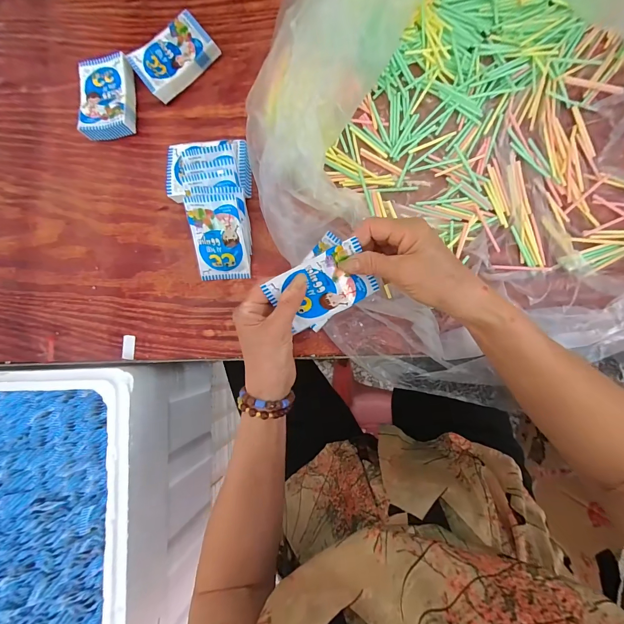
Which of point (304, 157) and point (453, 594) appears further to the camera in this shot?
point (304, 157)

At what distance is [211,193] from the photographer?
1.258ft

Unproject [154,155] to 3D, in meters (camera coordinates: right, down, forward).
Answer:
(-0.223, -0.221, 0.456)

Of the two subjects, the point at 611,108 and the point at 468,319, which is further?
the point at 611,108

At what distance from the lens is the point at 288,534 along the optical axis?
0.412 meters

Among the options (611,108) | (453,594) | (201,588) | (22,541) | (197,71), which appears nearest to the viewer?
(453,594)

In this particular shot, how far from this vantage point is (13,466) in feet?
1.844

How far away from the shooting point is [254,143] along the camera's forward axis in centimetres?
37.6

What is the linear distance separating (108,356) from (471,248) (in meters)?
0.484

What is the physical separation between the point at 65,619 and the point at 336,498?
51.1 centimetres

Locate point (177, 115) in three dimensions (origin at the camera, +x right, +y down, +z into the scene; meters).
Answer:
(-0.190, -0.278, 0.455)

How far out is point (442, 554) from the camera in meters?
0.241

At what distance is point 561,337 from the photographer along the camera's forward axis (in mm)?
349

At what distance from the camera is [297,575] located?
10.64 inches

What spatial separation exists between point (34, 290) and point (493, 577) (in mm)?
618

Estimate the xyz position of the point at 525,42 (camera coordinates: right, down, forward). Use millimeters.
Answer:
(250, -316, 378)

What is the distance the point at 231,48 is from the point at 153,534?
68.1cm

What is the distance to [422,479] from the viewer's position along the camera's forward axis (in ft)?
1.273

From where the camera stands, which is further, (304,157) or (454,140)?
(454,140)

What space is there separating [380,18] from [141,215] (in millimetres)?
371

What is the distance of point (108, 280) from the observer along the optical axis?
0.452 metres

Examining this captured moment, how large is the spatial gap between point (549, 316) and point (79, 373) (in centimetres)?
57.3

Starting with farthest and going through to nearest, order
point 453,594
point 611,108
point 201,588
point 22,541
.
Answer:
point 22,541 → point 611,108 → point 201,588 → point 453,594
